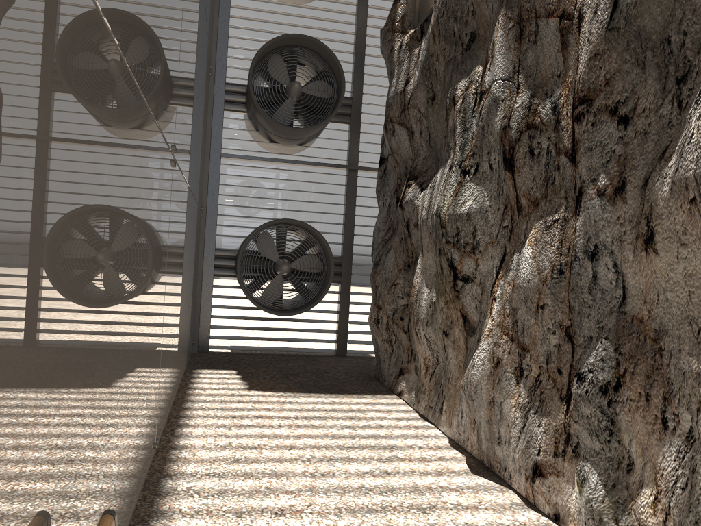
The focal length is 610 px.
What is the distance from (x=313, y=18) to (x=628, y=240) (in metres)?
9.23

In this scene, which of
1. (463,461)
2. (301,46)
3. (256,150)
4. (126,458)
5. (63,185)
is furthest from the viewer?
(256,150)

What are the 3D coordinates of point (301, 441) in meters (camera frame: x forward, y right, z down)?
(5.87, -0.47, 1.73)

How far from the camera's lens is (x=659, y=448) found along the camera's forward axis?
11.3ft

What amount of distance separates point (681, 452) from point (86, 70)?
3.33m

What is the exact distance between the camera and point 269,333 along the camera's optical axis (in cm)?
1139

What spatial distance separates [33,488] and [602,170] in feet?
11.8

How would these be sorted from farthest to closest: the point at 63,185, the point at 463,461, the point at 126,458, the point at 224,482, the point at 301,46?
the point at 301,46 → the point at 463,461 → the point at 224,482 → the point at 126,458 → the point at 63,185

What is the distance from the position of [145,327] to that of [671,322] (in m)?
3.11

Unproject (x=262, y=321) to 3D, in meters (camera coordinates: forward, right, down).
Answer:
(11.37, -1.65, 1.10)

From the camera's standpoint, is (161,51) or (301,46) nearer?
(161,51)

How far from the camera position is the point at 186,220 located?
7.00 meters

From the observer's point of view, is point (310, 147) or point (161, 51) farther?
point (310, 147)

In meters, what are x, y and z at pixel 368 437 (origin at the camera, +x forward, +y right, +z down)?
(6.13, 0.18, 1.77)

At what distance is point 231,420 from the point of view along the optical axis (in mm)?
6490

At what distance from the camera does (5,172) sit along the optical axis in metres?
1.28

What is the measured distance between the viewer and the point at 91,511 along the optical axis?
2.44 meters

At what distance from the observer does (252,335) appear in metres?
11.3

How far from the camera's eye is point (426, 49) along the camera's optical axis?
298 inches

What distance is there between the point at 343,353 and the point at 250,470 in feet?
21.7

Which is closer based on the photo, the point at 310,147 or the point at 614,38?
the point at 614,38

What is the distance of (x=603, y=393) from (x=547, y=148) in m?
1.96

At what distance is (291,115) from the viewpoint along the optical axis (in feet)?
34.5
